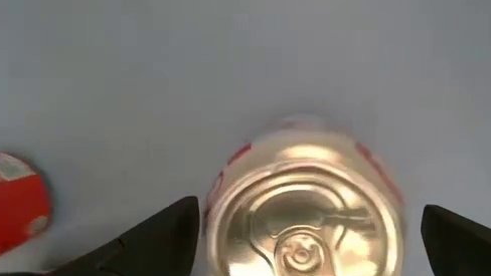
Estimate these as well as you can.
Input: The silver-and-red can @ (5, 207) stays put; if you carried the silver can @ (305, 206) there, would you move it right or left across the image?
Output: left
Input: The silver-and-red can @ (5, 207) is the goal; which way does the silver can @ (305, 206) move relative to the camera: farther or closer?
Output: farther
